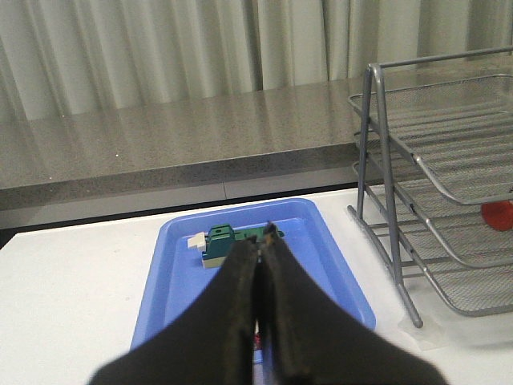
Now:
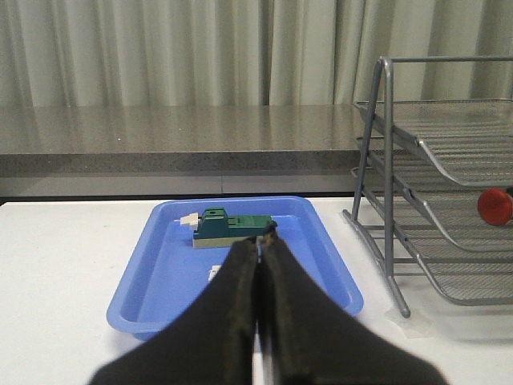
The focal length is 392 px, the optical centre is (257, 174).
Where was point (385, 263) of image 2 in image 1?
[394, 270]
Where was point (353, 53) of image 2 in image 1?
[343, 26]
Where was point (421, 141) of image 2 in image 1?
[417, 158]
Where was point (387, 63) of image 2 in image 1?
[376, 71]
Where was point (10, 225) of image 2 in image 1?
[24, 260]
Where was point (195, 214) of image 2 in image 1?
[202, 234]
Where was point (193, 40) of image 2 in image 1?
[178, 33]
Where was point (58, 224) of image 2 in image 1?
[69, 253]
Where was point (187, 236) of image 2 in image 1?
[196, 255]
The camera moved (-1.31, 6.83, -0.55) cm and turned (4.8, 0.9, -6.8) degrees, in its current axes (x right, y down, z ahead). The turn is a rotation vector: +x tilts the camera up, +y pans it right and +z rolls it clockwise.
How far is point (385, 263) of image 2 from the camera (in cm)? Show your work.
Same point in image 1: (394, 270)
Lens distortion: small
With the camera's turn undone = (394, 270) rotated by (-4.8, -0.9, 6.8) degrees = (376, 321)
Disparity in y = 321 − 263 = 58 px
Pixels from centre = 321 − 174 = 147 px
Depth = (focal length × move down − pixels from centre × move ahead) / disparity = (392 × 6.83 − 147 × (-0.55)) / 58 = (2677.36 − (-80.85)) / 58 = 2758.21 / 58 = 47.6 cm
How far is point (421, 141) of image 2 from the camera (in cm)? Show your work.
Same point in image 1: (417, 158)
Lens distortion: small
With the camera's turn undone = (417, 158) rotated by (-4.8, -0.9, 6.8) degrees = (409, 209)
Disparity in y = 209 − 141 = 68 px
Pixels from centre = 209 − 174 = 35 px
Depth = (focal length × move down − pixels from centre × move ahead) / disparity = (392 × 6.83 − 35 × (-0.55)) / 68 = (2677.36 − (-19.25)) / 68 = 2696.61 / 68 = 39.7 cm
